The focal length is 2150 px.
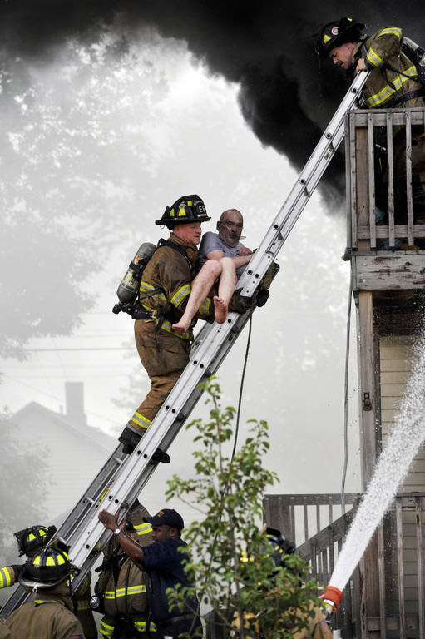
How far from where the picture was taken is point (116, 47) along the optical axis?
136ft

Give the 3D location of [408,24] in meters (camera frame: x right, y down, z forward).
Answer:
(2.53, -3.80, 27.77)

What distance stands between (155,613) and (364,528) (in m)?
1.97

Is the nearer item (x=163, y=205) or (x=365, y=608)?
(x=365, y=608)

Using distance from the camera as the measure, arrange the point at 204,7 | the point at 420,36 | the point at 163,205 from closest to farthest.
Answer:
the point at 420,36 → the point at 204,7 → the point at 163,205

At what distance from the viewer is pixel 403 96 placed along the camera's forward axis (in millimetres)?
16156

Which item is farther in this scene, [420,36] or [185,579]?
[420,36]

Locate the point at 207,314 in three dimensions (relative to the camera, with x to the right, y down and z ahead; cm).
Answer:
(-4, -3, 1552)

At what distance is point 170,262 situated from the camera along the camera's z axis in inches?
596

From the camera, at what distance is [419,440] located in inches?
789

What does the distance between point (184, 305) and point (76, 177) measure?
54.8 metres

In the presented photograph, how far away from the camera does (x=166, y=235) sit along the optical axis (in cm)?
6519

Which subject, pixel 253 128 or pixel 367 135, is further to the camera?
pixel 253 128

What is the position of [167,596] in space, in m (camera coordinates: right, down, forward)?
(-0.28, 1.73, 13.47)

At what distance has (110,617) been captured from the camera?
16.2 metres

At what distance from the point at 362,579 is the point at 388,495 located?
2.02 ft

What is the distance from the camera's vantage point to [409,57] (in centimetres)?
1702

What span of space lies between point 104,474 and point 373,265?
2.61 m

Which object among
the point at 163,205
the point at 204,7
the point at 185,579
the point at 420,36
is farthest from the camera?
the point at 163,205

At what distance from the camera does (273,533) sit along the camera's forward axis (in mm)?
10492

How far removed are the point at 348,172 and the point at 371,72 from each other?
0.83 meters

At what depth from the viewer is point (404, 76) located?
16187mm

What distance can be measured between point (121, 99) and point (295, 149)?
39.8 m
